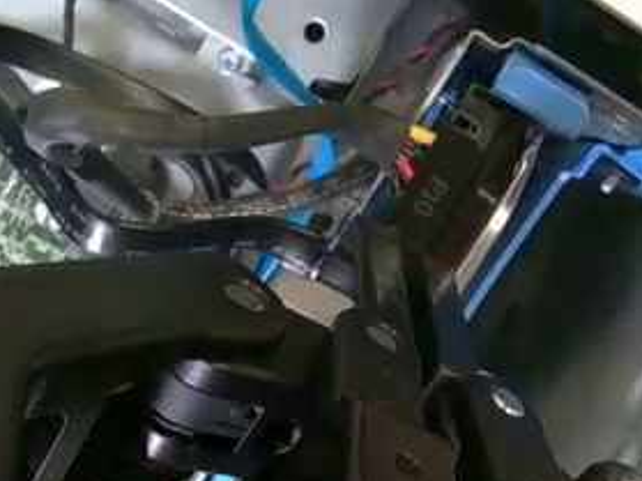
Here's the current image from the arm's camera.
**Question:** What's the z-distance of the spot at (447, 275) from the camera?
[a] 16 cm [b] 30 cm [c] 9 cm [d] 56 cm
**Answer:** a

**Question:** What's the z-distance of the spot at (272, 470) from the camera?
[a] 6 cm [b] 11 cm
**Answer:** b

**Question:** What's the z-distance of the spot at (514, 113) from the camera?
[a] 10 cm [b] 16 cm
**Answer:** b

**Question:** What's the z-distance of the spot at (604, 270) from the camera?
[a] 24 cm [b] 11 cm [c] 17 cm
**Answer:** a

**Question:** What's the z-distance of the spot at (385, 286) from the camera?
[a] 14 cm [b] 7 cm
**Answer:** a

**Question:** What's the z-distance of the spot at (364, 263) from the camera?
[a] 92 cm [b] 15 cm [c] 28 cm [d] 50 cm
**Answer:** b

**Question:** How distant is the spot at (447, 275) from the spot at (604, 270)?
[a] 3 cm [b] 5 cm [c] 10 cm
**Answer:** c

